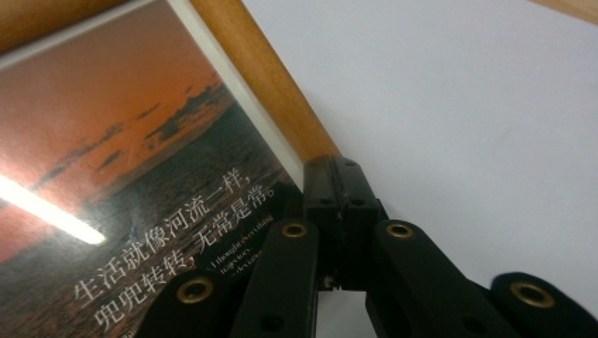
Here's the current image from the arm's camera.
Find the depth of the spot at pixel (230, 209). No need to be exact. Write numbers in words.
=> one hundred seven millimetres
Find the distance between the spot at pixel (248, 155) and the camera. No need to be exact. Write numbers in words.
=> one hundred sixteen millimetres
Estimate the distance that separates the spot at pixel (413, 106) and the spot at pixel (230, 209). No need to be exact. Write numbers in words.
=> one hundred sixteen millimetres
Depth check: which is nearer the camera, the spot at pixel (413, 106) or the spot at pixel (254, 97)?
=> the spot at pixel (254, 97)
